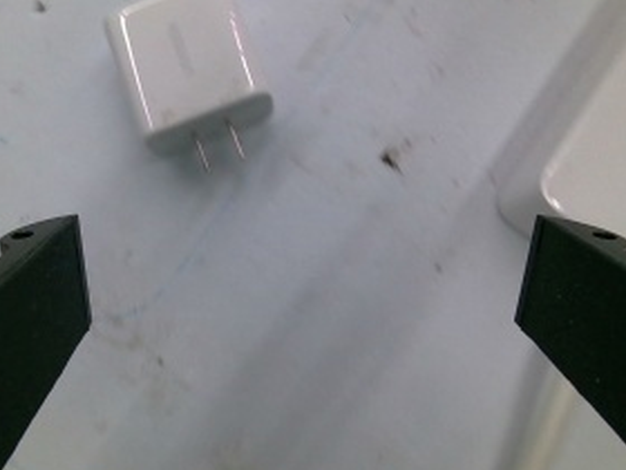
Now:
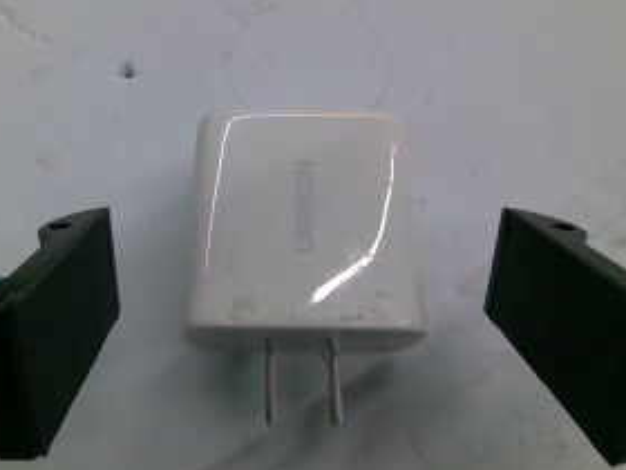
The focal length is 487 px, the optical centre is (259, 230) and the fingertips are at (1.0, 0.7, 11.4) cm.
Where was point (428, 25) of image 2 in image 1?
out of view
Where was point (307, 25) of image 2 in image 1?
out of view
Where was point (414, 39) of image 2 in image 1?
out of view
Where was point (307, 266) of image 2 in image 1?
[193, 81]
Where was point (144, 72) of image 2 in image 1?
[52, 4]
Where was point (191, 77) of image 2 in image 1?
out of view
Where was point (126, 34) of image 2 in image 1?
out of view
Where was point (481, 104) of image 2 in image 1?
out of view
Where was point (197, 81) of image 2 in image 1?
out of view
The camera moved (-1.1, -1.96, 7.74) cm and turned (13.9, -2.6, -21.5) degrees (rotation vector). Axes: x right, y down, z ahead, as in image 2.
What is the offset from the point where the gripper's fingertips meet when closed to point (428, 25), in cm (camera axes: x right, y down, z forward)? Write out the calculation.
Match in image 1: out of view, so can't triangulate
Depth ~ 15.1 cm
Right of the camera = (x - centre x) * depth / focal length = (428 - 259) * 15.1 / 487 = 5.2 cm
Down from the camera = (y - centre y) * depth / focal length = (25 - 230) * 15.1 / 487 = -6.4 cm
Offset = (right, down, depth) - fingertips = (5.2, -6.4, 15.1) - (1.0, 0.7, 11.4) = (4.2, -7.1, 3.7) cm
Would the fingertips close on that exact spot? no
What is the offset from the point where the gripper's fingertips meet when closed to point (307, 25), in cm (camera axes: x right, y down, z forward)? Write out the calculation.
Match in image 1: out of view, so can't triangulate
Depth ~ 15.1 cm
Right of the camera = (x - centre x) * depth / focal length = (307 - 259) * 15.1 / 487 = 1.5 cm
Down from the camera = (y - centre y) * depth / focal length = (25 - 230) * 15.1 / 487 = -6.4 cm
Offset = (right, down, depth) - fingertips = (1.5, -6.4, 15.1) - (1.0, 0.7, 11.4) = (0.5, -7.1, 3.7) cm
Would the fingertips close on that exact spot? no
